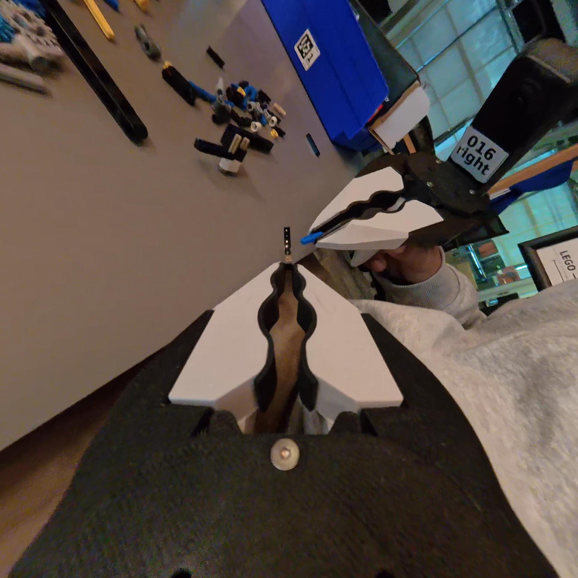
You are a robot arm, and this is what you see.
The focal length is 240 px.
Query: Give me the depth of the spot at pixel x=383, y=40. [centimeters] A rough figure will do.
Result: Roughly 37 centimeters
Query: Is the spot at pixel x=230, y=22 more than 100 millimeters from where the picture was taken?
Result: Yep
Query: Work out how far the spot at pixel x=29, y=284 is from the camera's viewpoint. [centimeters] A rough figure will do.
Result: Roughly 8 centimeters
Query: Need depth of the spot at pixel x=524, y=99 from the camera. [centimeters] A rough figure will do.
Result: Roughly 15 centimeters
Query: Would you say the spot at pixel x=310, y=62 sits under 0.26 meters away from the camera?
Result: Nope
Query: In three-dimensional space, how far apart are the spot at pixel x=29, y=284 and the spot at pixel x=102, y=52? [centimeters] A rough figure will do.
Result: Roughly 14 centimeters
